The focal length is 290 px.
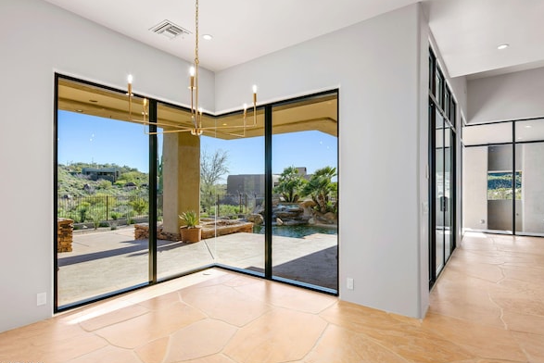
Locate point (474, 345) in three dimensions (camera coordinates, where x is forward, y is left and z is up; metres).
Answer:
(2.50, -1.76, -1.43)

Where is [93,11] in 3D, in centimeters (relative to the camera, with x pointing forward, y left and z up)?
(321, 193, 183)

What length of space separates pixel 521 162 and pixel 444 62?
5225 mm

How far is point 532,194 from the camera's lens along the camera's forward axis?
7472 mm

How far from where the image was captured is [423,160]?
321 cm

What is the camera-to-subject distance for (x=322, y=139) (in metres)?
3.95

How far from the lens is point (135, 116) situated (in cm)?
415

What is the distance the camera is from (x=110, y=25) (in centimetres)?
347

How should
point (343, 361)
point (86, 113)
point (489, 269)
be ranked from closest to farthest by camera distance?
1. point (343, 361)
2. point (86, 113)
3. point (489, 269)

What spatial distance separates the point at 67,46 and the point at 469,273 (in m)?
6.20

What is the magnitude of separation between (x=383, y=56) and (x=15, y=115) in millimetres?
3770

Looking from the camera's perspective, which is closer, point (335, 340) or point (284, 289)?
point (335, 340)

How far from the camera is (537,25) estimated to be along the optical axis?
11.4 feet

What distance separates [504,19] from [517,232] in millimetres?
6672

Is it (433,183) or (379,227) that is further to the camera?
(433,183)

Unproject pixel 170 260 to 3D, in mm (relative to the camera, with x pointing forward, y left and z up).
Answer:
(4438, 1547, -1205)

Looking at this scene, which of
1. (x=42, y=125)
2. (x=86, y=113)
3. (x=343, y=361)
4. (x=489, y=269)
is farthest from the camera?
(x=489, y=269)

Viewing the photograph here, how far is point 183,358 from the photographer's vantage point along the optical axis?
2.32 meters

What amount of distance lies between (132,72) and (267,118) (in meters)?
1.87

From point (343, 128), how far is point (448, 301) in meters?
2.44

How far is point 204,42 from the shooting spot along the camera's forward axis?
3882 mm

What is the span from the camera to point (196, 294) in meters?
3.74

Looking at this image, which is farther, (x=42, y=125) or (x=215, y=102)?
(x=215, y=102)
